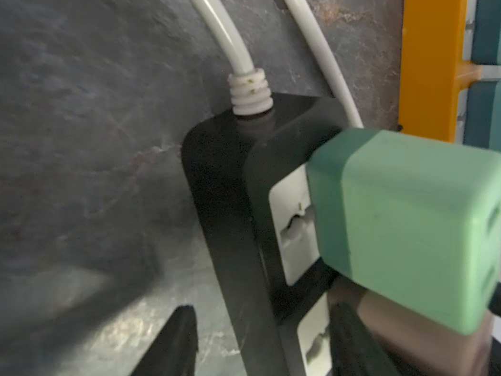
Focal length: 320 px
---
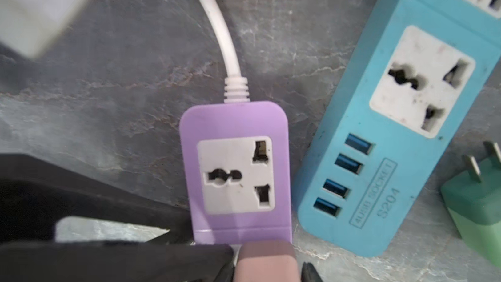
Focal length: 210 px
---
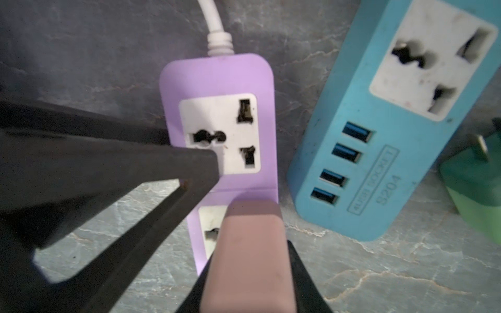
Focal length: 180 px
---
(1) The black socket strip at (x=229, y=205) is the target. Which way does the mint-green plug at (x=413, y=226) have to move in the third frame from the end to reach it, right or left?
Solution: left
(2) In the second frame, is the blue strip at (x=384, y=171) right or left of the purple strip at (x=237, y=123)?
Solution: right
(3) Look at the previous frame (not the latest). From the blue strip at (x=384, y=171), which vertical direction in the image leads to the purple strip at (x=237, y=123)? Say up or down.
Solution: up
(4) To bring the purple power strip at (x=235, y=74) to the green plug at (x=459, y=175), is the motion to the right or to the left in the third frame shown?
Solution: right
